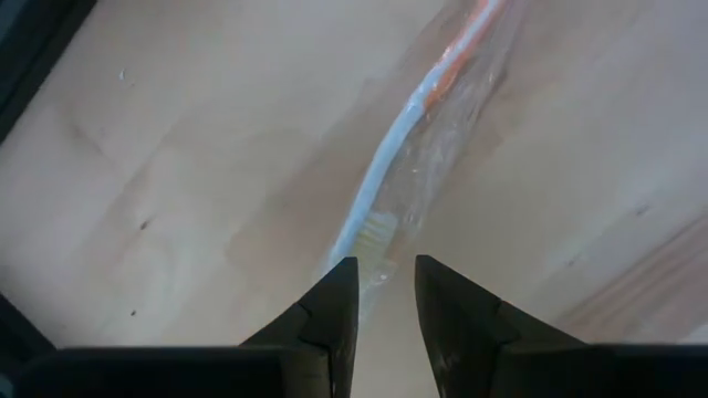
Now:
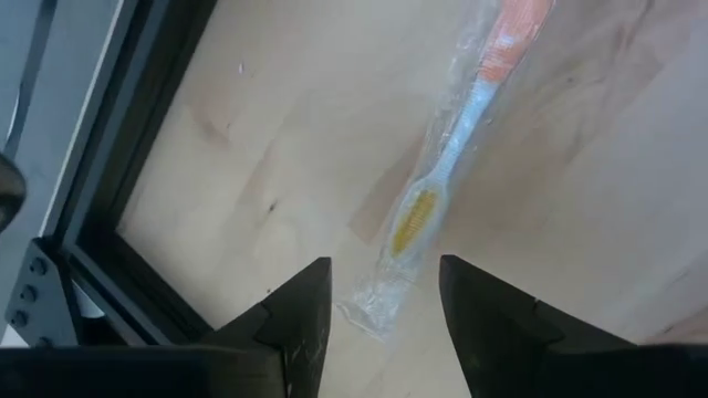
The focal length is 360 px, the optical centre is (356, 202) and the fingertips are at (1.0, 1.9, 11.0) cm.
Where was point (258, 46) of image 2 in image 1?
[142, 56]
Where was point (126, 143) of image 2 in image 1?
out of view
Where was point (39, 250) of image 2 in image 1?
out of view
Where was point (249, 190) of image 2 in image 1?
[120, 205]
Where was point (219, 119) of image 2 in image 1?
[91, 126]
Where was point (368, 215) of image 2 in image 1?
[246, 241]
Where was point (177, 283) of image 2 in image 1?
[22, 303]
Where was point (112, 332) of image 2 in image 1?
out of view
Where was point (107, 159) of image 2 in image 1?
out of view
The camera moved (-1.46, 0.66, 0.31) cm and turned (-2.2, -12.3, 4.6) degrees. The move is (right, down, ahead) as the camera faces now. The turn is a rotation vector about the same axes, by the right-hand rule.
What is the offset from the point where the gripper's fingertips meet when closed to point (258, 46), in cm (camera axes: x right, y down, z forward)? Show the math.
In image 1: (142, 56)
Lens distortion: small
Corrected for the turn = (142, 56) rotated by (2.2, 12.3, -4.6) degrees = (224, 68)
Shift in x = 224 − 258 = -34 px
Pixels from centre = 224 − 356 = -132 px
Depth = (focal length × move right − pixels from centre × move ahead) / shift = (360 × (-1.46) − (-132) × 0.31) / (-34) = (-525.6 − (-40.92)) / (-34) = -484.68 / (-34) = 14.3 cm
Right of the camera = (x − centre x) × depth / focal length = (258 − 356) × 14.3 / 360 = -3.9 cm
Down from the camera = (y − centre y) × depth / focal length = (46 − 202) × 14.3 / 360 = -6.2 cm
Offset = (right, down, depth) − fingertips = (-3.9, -6.2, 14.3) − (1.0, 1.9, 11.0) = (-4.9, -8.1, 3.3) cm
Between the fingers? no
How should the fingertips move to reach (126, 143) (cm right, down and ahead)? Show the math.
In image 1: out of view, so can't triangulate
Estimated depth ≈ 15.2 cm
Right of the camera = (x − centre x) × depth / focal length = (126 − 356) × 15.2 / 360 = -9.7 cm
Down from the camera = (y − centre y) × depth / focal length = (143 − 202) × 15.2 / 360 = -2.5 cm
Offset = (right, down, depth) − fingertips = (-9.7, -2.5, 15.2) − (1.0, 1.9, 11.0) = (-10.7, -4.4, 4.2) cm
Between the fingers? no
